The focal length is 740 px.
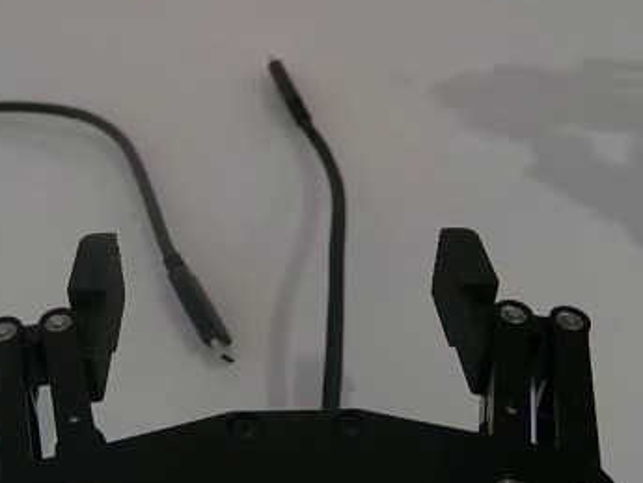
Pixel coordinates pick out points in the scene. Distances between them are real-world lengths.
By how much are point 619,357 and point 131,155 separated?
0.576 ft

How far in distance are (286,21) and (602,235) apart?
165mm

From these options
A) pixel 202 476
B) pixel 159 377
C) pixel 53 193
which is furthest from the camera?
pixel 53 193

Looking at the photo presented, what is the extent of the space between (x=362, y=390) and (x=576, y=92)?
14.5 centimetres

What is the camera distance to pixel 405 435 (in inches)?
4.27

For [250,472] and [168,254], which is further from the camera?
[168,254]

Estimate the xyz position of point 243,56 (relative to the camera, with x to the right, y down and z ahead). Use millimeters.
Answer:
(-34, -79, 307)

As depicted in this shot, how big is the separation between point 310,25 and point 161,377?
0.577 feet

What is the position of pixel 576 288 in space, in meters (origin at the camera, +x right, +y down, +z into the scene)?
(0.074, 0.013, 0.222)

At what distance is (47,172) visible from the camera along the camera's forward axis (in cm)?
27.2

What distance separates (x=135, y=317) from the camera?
0.23 m

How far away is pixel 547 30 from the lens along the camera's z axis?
0.986 feet

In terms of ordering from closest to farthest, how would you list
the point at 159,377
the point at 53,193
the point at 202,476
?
the point at 202,476, the point at 159,377, the point at 53,193

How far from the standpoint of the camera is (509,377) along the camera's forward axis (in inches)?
5.26

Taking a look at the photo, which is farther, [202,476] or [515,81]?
[515,81]

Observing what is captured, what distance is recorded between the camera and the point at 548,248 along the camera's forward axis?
9.10 inches

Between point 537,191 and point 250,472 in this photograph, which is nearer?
point 250,472

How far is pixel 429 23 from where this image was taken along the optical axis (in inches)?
12.23

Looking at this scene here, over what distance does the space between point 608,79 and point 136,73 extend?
0.616ft

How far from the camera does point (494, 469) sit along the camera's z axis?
0.10 meters

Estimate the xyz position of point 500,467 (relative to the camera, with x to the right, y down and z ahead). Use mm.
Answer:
(24, 30, 104)

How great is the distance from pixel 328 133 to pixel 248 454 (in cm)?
18.2

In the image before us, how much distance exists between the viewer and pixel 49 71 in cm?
31.2
